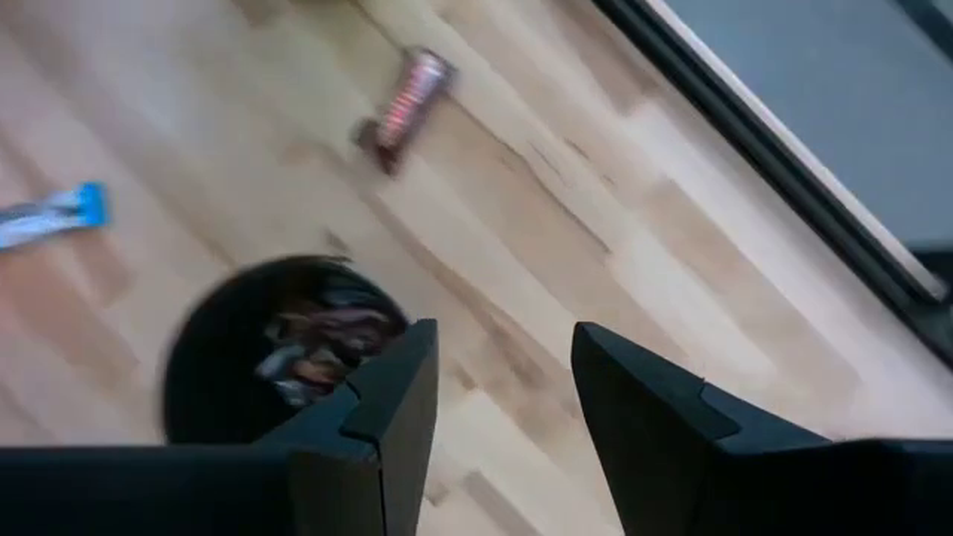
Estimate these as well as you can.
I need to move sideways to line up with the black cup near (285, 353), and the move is 14.5 cm left.
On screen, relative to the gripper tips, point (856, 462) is lower.
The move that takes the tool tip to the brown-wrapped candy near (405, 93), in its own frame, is 6.1 cm left, 4.8 cm up and 27.9 cm forward.
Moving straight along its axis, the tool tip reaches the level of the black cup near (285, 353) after 20.3 cm.
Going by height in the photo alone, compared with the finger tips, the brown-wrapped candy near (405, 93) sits higher.
